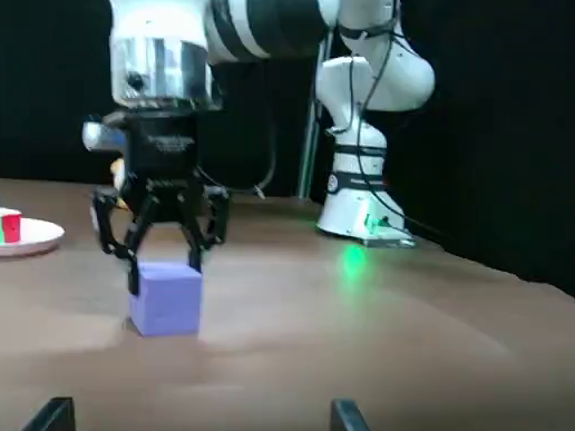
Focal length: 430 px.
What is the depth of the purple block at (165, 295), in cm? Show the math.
Real span ≈ 7.4 cm
Endpoints: (163, 335), (167, 262)
Span in the image = √((167 − 163)² + (335 − 262)²) = 73 px
Distance from the camera = focal length × real span ÷ span in the image = 430 × 7.4 ÷ 73 = 43.6 cm
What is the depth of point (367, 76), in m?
0.910
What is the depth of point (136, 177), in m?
0.403
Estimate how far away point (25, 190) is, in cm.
122.1
